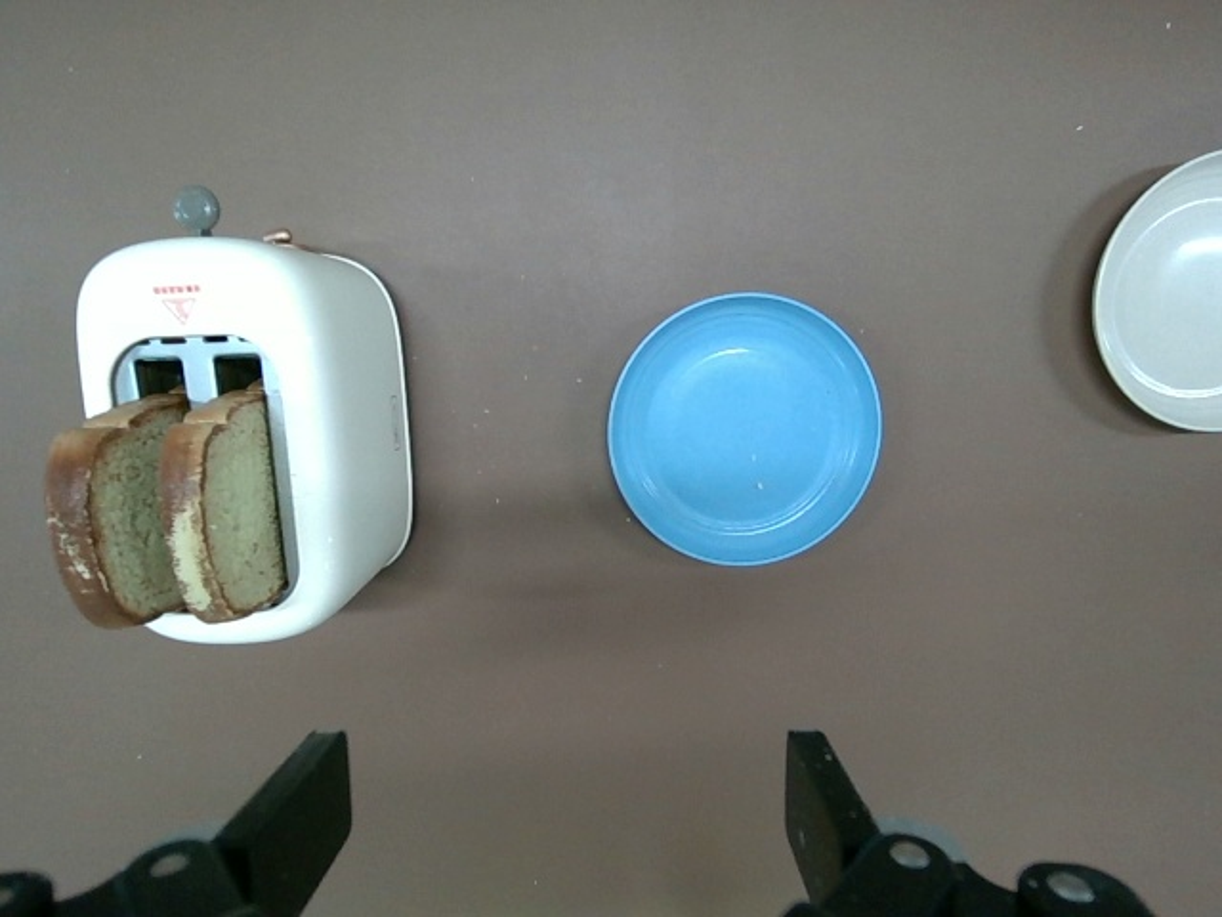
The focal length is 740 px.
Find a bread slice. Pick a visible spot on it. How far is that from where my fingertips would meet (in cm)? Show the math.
Where the fingertips would meet: at (571, 746), depth: about 16.4 cm
Bread slice: at (104, 514), depth: about 33.1 cm
Forward = object depth - fingertip depth = 33.1 - 16.4 = 16.7 cm
Right of the fingertips: about -22.1 cm
Down from the fingertips: about -4.0 cm
Distance = sqrt(forward^2 + right^2 + down^2) = sqrt(16.7^2 + (-22.1)^2 + (-4.0)^2) = 28.0 cm
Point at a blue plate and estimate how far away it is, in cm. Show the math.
Pixel: (745, 428)
Edges: (647, 527), (843, 331)
Size in the image = sqrt((843 - 647)^2 + (527 - 331)^2) = 277 px
Physical size: about 19.9 cm
Depth = focal length * physical size / size in the image = 740 * 19.9 / 277 = 53.2 cm
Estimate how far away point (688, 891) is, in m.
0.627
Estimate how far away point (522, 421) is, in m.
0.553
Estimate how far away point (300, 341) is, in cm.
38.7
